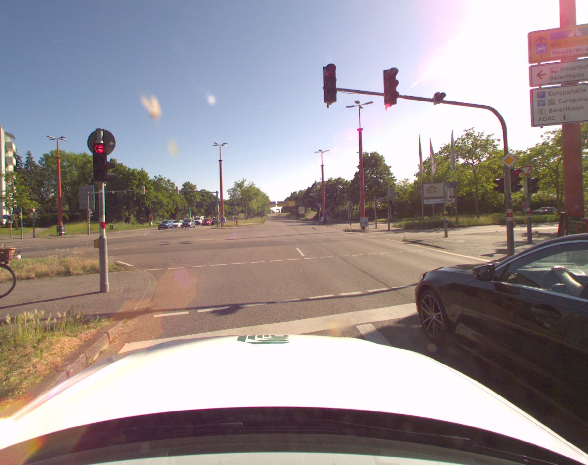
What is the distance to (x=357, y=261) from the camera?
10.9 meters

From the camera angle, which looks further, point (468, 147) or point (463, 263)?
point (468, 147)

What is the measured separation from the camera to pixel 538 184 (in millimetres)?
16353

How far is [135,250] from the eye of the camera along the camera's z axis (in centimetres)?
1470

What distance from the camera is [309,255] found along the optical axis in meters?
12.6

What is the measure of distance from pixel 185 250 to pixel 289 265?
22.0 ft

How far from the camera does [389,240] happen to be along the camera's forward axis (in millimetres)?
19339

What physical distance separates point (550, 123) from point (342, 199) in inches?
2615

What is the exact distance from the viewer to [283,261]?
1102cm

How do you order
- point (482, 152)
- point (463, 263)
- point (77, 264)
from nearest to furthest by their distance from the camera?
point (463, 263) → point (77, 264) → point (482, 152)

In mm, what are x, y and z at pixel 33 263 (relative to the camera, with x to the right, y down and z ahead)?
(-8228, 993, 9155)

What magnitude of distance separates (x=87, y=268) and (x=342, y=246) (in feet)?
36.2

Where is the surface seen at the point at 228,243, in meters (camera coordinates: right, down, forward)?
(-3.87, 0.64, 18.14)

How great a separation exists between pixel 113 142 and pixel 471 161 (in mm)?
41594

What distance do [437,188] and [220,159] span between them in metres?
29.4

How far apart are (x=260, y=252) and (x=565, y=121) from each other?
1097 cm

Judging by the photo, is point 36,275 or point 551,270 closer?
point 551,270

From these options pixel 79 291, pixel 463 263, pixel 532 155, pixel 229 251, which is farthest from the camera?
pixel 532 155

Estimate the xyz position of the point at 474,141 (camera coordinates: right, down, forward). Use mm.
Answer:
(19948, -10140, 37606)

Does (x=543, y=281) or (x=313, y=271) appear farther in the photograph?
(x=313, y=271)

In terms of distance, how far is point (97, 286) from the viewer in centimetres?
692

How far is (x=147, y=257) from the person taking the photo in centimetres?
1226

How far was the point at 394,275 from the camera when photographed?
27.8 ft
